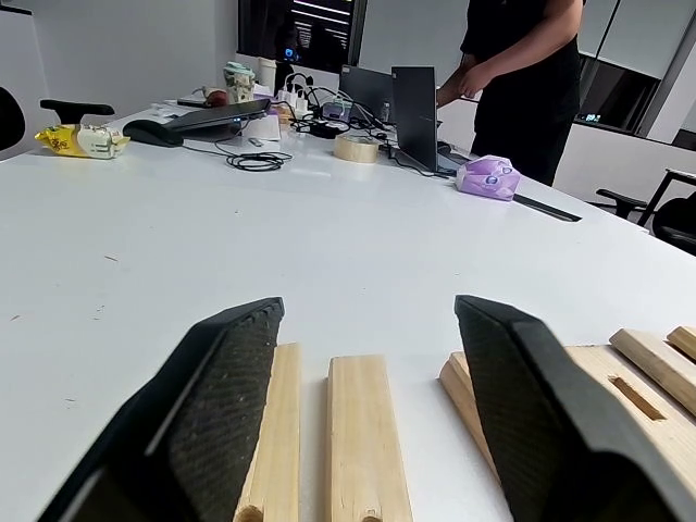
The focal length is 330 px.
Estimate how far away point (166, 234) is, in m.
0.333
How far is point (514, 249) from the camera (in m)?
0.476
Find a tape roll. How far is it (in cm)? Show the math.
Location: (356, 148)
Endpoints: (334, 147), (377, 151)
Size in the image = √((377 - 334)² + (151 - 147)²) = 43 px
True size ≈ 10.8 cm
Distance from the camera = focal length · true size / size in the image = 330 · 10.8 / 43 = 82.9 cm
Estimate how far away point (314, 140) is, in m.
0.970
